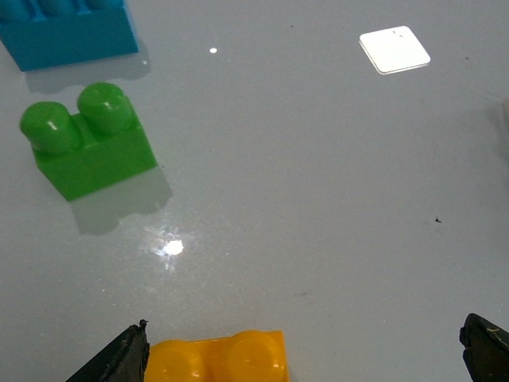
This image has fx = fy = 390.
- Checking alignment with the block @ x=230, y=374: does the arm go left or right? Return JSON.
- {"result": "left"}
- Give the depth of the block @ x=230, y=374 relative to the camera. Answer in centimeters. Return JSON.
- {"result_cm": 15.0}
- To have my jaws aim straight at the block @ x=230, y=374, which way in my camera view: up or down? Return JSON.
- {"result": "down"}
